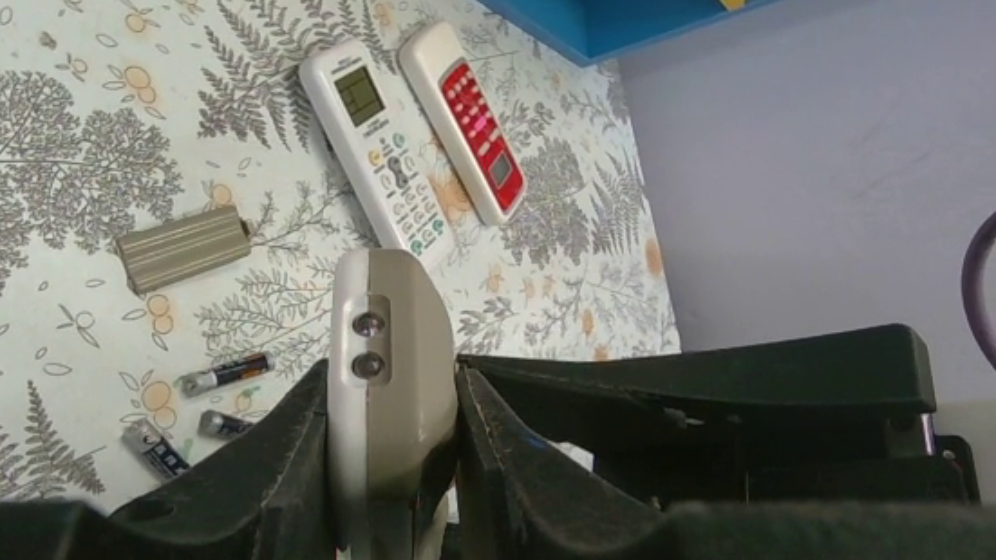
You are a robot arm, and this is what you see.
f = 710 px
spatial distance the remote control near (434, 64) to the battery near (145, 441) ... 28.1 centimeters
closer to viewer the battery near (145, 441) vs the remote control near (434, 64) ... the battery
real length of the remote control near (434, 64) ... 13.2 centimeters
